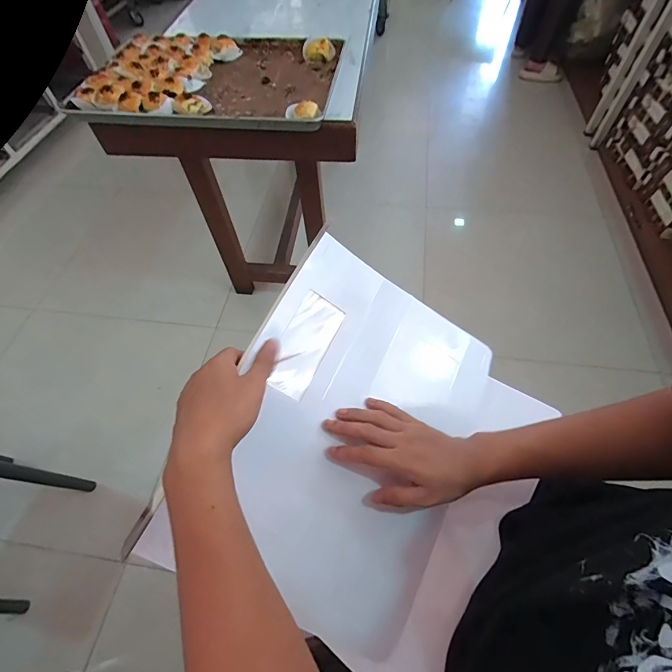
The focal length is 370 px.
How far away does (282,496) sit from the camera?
0.404 m

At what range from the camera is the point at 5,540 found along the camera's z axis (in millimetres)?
1103

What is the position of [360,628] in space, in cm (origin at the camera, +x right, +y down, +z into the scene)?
(2.4, 29.0, 36.6)

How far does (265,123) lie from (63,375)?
1.088m

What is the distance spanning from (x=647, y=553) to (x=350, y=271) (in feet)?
1.254

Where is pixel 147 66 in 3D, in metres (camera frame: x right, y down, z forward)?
(-0.459, -0.654, 0.899)

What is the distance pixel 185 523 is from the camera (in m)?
0.243

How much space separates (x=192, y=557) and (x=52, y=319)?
63.15 inches

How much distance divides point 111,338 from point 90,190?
1222mm

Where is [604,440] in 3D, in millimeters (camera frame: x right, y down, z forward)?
(257, 100, 353)

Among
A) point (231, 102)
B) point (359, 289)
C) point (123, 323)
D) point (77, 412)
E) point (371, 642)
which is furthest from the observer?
point (123, 323)

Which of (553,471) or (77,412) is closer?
(553,471)

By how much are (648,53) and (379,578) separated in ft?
7.656

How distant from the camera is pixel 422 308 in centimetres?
50.5

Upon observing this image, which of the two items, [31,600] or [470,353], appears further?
[31,600]

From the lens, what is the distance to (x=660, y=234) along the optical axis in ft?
5.073

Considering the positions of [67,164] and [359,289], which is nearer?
[359,289]

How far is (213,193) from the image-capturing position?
1139mm

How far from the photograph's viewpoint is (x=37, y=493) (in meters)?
1.136

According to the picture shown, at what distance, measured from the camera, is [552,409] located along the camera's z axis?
1.626 ft

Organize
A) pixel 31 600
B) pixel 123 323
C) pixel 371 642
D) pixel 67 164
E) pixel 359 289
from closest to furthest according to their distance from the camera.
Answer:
pixel 371 642
pixel 359 289
pixel 31 600
pixel 123 323
pixel 67 164

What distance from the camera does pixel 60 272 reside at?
214.9cm

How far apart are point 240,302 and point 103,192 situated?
125.9 centimetres
